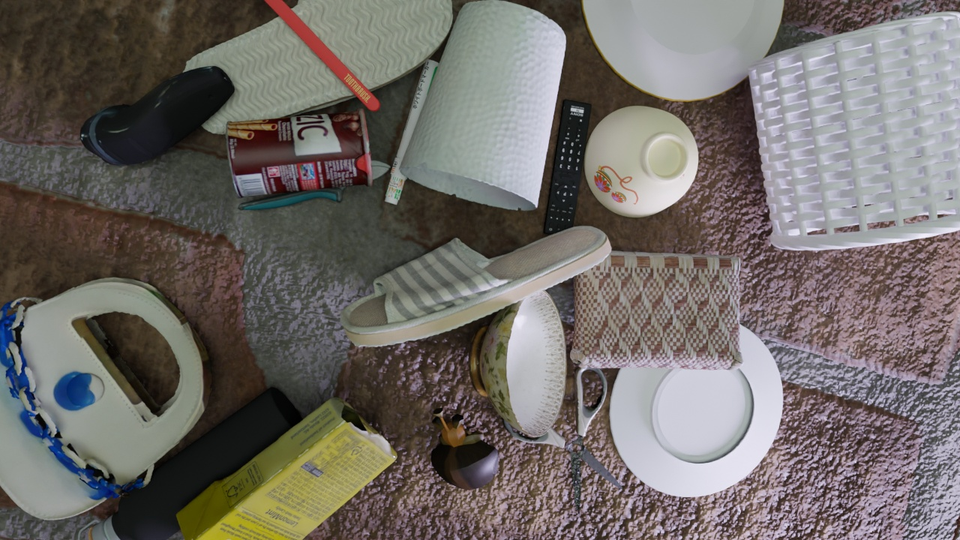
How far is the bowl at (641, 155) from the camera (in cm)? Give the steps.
Edges: (584, 161), (698, 161)
Physical size parallel to the image plane ≈ 11.6 cm
Size in pixels = 698 − 584 = 114 px
Focal length ≈ 690 px
Distance from the camera = focal length × physical size / size in pixels = 690 × 11.6 / 114 = 70.2 cm
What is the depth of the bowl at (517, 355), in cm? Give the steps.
Edges: (527, 297), (534, 438)
Physical size parallel to the image plane ≈ 14.0 cm
Size in pixels = √((534 − 527)² + (438 − 297)²) = 141 px
Distance from the camera = focal length × physical size / size in pixels = 690 × 14.0 / 141 = 68.5 cm
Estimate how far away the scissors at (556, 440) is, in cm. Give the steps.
Edges: (598, 368), (579, 509)
Physical size parallel to the image plane ≈ 15.4 cm
Size in pixels = √((598 − 579)² + (509 − 368)²) = 142 px
Distance from the camera = focal length × physical size / size in pixels = 690 × 15.4 / 142 = 74.8 cm
